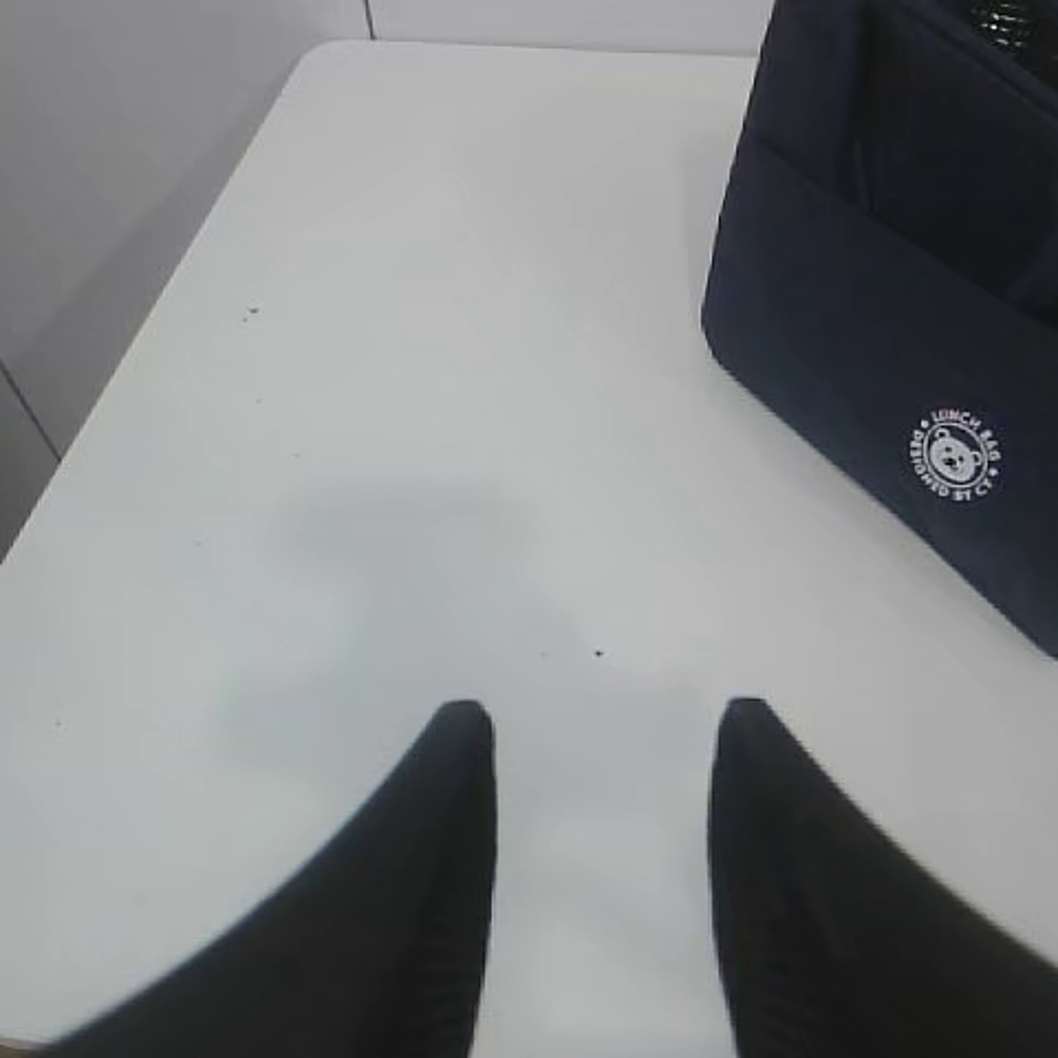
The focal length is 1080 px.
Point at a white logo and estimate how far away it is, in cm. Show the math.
Location: (957, 452)
Endpoints: (955, 411), (955, 501)
Size in the image = 501 − 411 = 90 px
Actual size ≈ 3.2 cm
Distance = focal length × actual size / size in the image = 1080 × 3.2 / 90 = 38.4 cm
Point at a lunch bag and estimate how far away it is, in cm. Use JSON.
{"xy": [1001, 270], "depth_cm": 32.4}
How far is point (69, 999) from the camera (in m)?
0.305
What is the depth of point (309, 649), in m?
0.379
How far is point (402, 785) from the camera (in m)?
0.097
